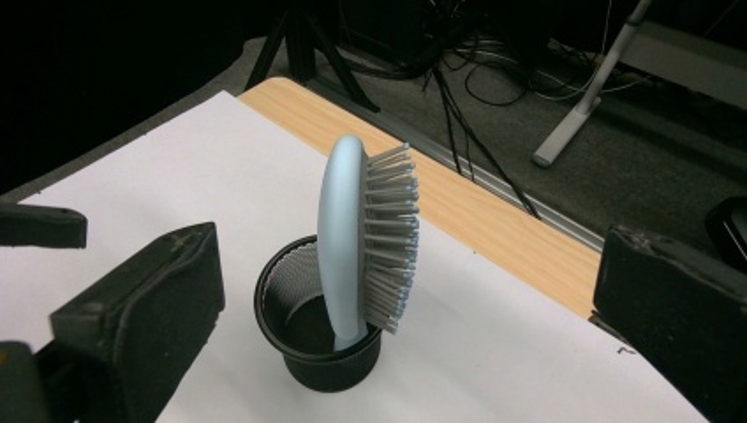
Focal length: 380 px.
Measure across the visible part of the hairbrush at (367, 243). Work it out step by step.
Physical size ≈ 4.0 cm
Endpoints: (318, 243), (416, 243)
Size in the image = 416 − 318 = 98 px
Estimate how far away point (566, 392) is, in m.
0.308
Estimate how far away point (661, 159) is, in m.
1.404
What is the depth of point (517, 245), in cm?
41.8
